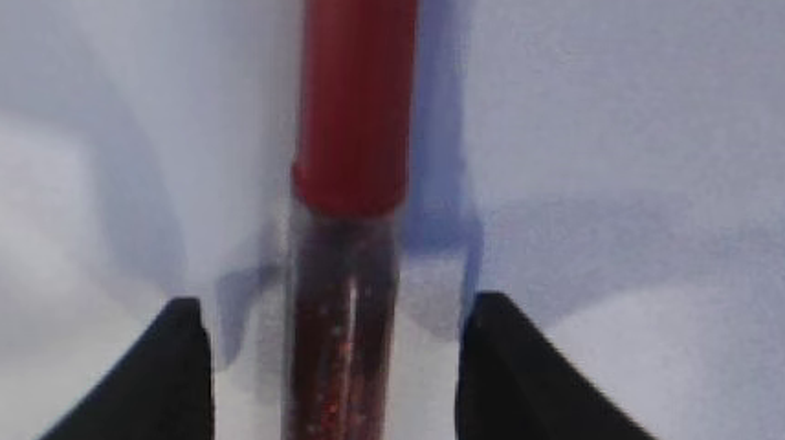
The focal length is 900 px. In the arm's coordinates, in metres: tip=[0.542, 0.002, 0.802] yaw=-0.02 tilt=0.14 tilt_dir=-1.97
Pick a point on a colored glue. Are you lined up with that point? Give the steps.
Colored glue: pixel (347, 279)
Going straight down, the gripper lands at: (330, 322)
Error right in the picture ≈ 0.002 m
Error up in the picture ≈ 0.012 m
Picture right, in the arm's axes = (cos(yaw), sin(yaw)) = (cos(-0.02), sin(-0.02)) = (1.000, -0.020)
Picture up, in the arm's axes = (-sin(yaw), cos(yaw)) = (0.020, 1.000)
Move = error right · picture right + error up · picture up = 0.002 · (1.000, -0.020) + 0.012 · (0.020, 1.000) = (0.002, 0.012) m
Target = tip + move = (0.542, 0.002) + (0.002, 0.012) = (0.544, 0.014) m
Length of the move = √(0.002² + 0.012²) = 0.012 m
Lined up (within 0.02 m)? 0.012 < 0.02, so yes
